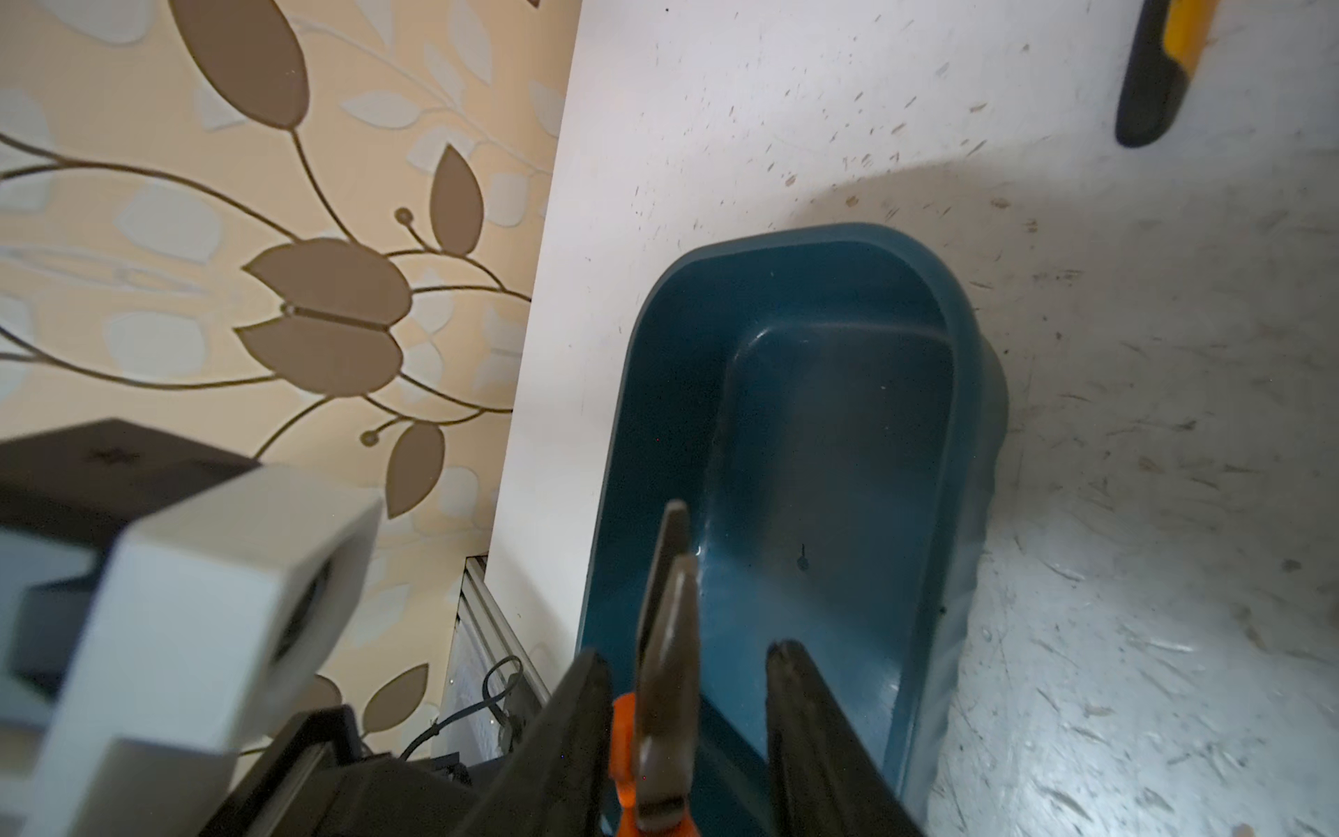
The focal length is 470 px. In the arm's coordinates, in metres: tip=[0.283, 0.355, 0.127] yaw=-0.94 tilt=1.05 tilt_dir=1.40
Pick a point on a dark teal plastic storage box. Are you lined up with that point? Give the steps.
Dark teal plastic storage box: pixel (667, 435)
Where the gripper would land if lowered vertically: (704, 681)
Gap right in the picture ≈ -0.131 m
Gap up in the picture ≈ 0.073 m
Picture right, in the arm's axes = (cos(yaw), sin(yaw)) = (cos(-0.94), sin(-0.94)) = (0.590, -0.808)
Picture up, in the arm's axes = (-sin(yaw), cos(yaw)) = (0.808, 0.590)
Move = gap right × picture right + gap up × picture up = -0.131 × (0.590, -0.808) + 0.073 × (0.808, 0.590) = (-0.018, 0.149) m
New position = tip + move = (0.283, 0.355) + (-0.018, 0.149) = (0.265, 0.504) m
Length of the move = √((-0.018)² + 0.149²) = 0.150 m
Lined up (within 0.02 m)? 0.150 ≥ 0.02, so no
